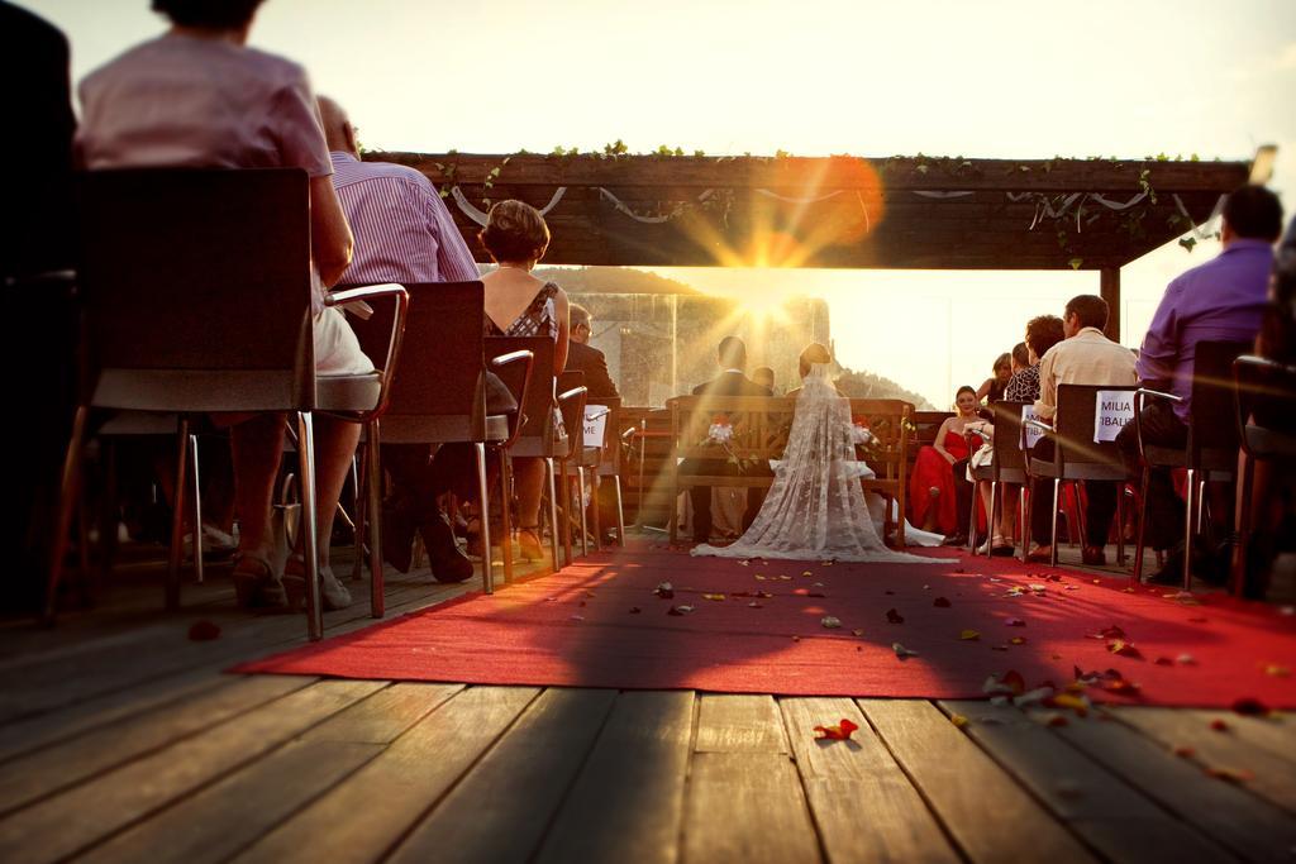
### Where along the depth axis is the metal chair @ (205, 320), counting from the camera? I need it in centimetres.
323.6 cm.

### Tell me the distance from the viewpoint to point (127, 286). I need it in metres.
2.953 m.

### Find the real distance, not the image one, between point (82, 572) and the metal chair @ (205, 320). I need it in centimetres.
58.8 cm.

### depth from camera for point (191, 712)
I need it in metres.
3.078 m.

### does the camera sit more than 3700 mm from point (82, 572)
Nope.

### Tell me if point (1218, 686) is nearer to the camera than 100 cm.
Nope.

